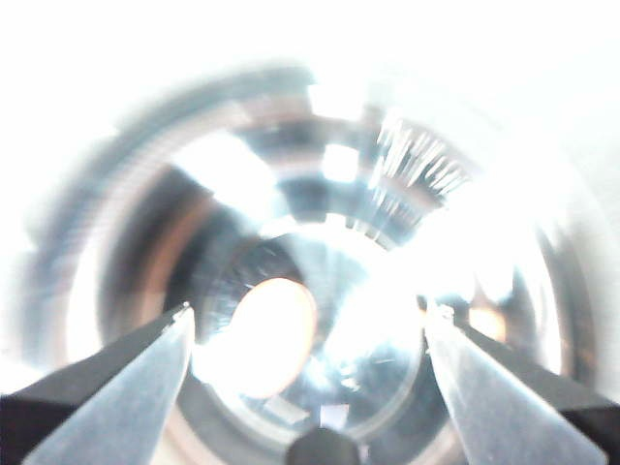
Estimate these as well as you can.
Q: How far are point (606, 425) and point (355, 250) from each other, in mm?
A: Approx. 227 mm
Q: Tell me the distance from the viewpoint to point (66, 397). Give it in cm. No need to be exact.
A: Approx. 6 cm
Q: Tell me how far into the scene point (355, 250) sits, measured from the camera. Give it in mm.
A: Approx. 287 mm
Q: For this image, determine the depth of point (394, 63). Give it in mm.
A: Approx. 287 mm
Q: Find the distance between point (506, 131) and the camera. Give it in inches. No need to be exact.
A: Approx. 11 in
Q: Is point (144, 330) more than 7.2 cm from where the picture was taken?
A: Yes
